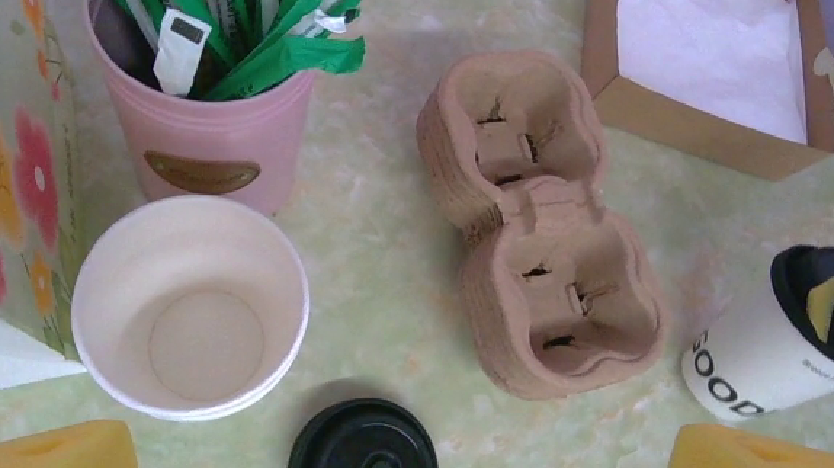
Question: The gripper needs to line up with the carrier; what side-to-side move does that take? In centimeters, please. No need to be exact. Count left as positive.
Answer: -8

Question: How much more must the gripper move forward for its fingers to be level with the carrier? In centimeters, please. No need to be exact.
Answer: 23

